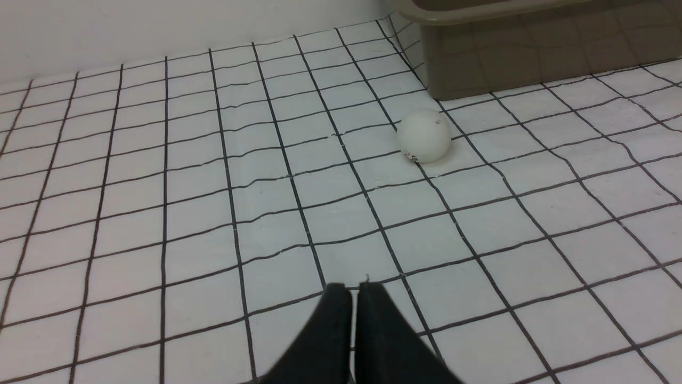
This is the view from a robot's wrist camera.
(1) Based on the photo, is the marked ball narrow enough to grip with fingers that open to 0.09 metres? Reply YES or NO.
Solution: YES
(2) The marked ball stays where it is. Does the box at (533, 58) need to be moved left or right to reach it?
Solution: Left
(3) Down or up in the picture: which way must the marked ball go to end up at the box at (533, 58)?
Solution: Up
